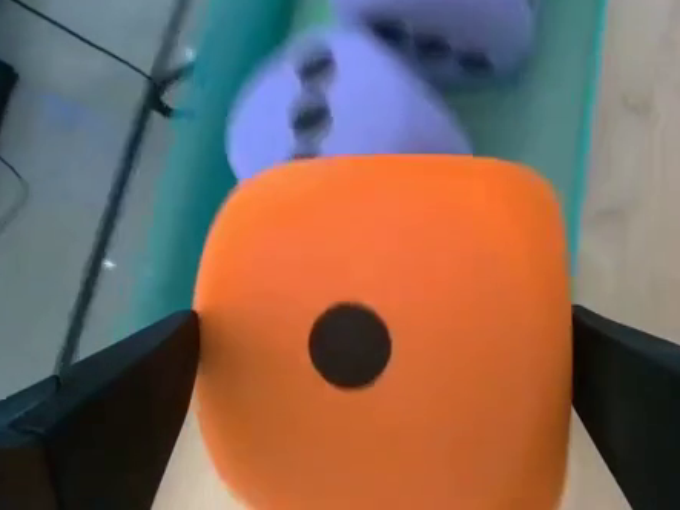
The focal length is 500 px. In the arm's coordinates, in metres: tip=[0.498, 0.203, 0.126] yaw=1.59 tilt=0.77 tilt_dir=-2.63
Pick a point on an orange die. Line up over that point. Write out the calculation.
Orange die: at (381, 372)
Where the gripper would land: (375, 325)
Gap right in the image: about 0.005 m
Gap up in the image: about -0.011 m
Image right, in the arm's axes = (cos(yaw), sin(yaw)) = (cos(1.59), sin(1.59)) = (-0.019, 1.000)
Image up, in the arm's axes = (-sin(yaw), cos(yaw)) = (-1.000, -0.019)
Move = gap right * image right + gap up * image up = 0.005 * (-0.019, 1.000) + (-0.011) * (-1.000, -0.019) = (0.011, 0.005) m
Goal = tip + move = (0.498, 0.203) + (0.011, 0.005) = (0.509, 0.208) m
Length of the move = sqrt(0.011^2 + 0.005^2) = 0.012 m
Lined up before the move (within 0.02 m)? 0.012 < 0.02, so yes
